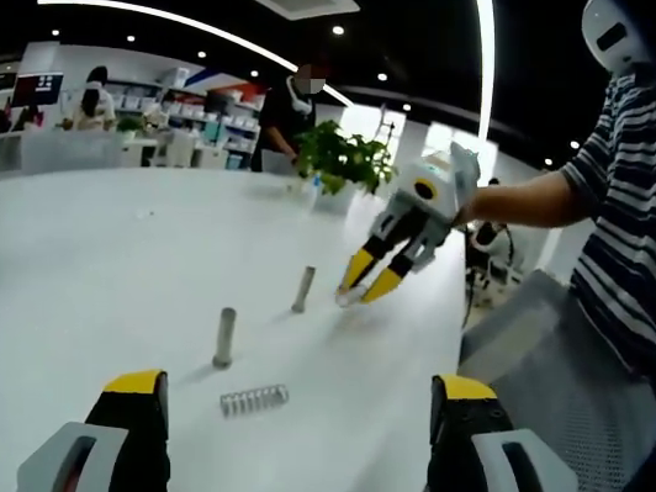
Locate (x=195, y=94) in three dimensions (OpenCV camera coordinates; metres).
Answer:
(-2.439, -2.934, 3.906)

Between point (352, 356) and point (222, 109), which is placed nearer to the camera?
point (352, 356)

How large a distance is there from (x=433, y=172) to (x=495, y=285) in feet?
12.142

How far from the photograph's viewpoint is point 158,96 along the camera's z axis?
3.480 m

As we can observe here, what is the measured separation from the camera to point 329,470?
0.132m

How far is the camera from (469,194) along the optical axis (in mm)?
246

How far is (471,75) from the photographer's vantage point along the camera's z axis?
2715 millimetres

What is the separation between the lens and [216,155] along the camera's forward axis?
2953 millimetres

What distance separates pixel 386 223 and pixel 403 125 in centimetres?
508.2

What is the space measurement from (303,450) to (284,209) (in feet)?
2.277

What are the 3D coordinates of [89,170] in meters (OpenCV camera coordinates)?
(-0.885, -0.299, 0.646)

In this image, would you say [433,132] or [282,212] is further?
[433,132]

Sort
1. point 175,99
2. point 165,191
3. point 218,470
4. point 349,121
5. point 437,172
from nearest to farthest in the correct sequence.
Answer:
1. point 218,470
2. point 437,172
3. point 165,191
4. point 175,99
5. point 349,121

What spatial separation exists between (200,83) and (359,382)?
5586 mm

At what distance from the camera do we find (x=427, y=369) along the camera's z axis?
0.880ft

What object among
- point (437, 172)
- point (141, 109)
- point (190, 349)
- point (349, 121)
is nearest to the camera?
point (190, 349)

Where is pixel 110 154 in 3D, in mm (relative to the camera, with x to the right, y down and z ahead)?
(-888, -395, 757)

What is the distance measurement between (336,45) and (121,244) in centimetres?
433.0

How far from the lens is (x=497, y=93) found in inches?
105.95

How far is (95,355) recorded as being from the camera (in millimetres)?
138

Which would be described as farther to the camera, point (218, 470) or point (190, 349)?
point (190, 349)

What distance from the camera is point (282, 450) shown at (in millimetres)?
139

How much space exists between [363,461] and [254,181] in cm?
114.8
